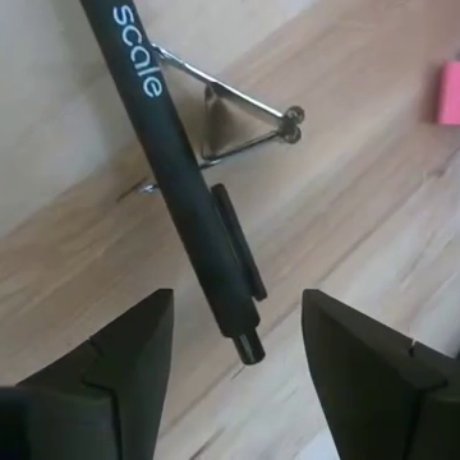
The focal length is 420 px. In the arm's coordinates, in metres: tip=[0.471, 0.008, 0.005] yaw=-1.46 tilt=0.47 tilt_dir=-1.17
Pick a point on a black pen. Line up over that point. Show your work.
Black pen: pixel (171, 166)
Where the gripper would land: (239, 302)
Error right in the image ≈ -0.021 m
Error up in the image ≈ 0.037 m
Image right, in the arm's axes = (cos(yaw), sin(yaw)) = (cos(-1.46), sin(-1.46)) = (0.111, -0.994)
Image up, in the arm's axes = (-sin(yaw), cos(yaw)) = (0.994, 0.111)
Move = error right * image right + error up * image up = -0.021 * (0.111, -0.994) + 0.037 * (0.994, 0.111) = (0.034, 0.025) m
Goal = tip + move = (0.471, 0.008) + (0.034, 0.025) = (0.505, 0.033) m
Distance to move = sqrt(0.034^2 + 0.025^2) = 0.042 m
Lined up already (within 0.02 m)? 0.042 >= 0.02, so no
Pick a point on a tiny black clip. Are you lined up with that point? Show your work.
Tiny black clip: pixel (229, 125)
Where the gripper would land: (239, 302)
Error right in the image ≈ 0.003 m
Error up in the image ≈ 0.046 m
Image right, in the arm's axes = (cos(yaw), sin(yaw)) = (cos(-1.46), sin(-1.46)) = (0.111, -0.994)
Image up, in the arm's axes = (-sin(yaw), cos(yaw)) = (0.994, 0.111)
Move = error right * image right + error up * image up = 0.003 * (0.111, -0.994) + 0.046 * (0.994, 0.111) = (0.046, 0.002) m
Goal = tip + move = (0.471, 0.008) + (0.046, 0.002) = (0.517, 0.010) m
Distance to move = sqrt(0.046^2 + 0.002^2) = 0.046 m
Lined up (within 0.02 m)? 0.046 >= 0.02, so no
